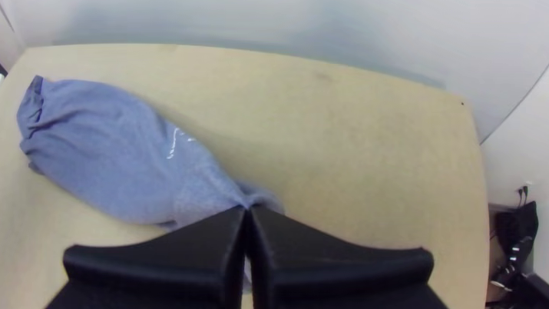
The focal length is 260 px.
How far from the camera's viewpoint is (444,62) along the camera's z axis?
0.50m

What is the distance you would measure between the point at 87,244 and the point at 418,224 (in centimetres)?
46.1

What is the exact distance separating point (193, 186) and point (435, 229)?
1.092ft

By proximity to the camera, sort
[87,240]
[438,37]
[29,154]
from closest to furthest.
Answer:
[87,240]
[29,154]
[438,37]

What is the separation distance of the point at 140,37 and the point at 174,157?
49.4 centimetres

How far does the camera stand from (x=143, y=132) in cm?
33.7

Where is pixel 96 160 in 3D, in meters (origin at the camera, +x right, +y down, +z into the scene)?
(-0.263, 0.012, 0.328)

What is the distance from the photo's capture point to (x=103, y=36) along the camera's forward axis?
0.61 metres

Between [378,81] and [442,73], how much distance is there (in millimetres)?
259

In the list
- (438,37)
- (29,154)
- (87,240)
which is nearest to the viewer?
(87,240)

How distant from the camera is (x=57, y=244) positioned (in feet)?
0.92

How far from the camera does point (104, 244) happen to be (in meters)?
0.29

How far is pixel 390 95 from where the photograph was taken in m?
0.42

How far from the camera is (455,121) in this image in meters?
0.40

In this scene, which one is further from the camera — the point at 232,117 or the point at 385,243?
the point at 232,117

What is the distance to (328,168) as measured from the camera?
13.95 inches

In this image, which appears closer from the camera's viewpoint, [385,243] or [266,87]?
[385,243]

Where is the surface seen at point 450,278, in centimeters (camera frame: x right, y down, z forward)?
(25.0, 17.5, 27.9)

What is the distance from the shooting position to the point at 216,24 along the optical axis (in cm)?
55.0

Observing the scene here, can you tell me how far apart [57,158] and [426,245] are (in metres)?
0.57

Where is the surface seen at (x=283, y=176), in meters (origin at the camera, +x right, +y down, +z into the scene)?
(0.012, 0.029, 0.348)

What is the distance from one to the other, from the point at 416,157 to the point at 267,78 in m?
0.27

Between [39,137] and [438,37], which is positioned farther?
[438,37]
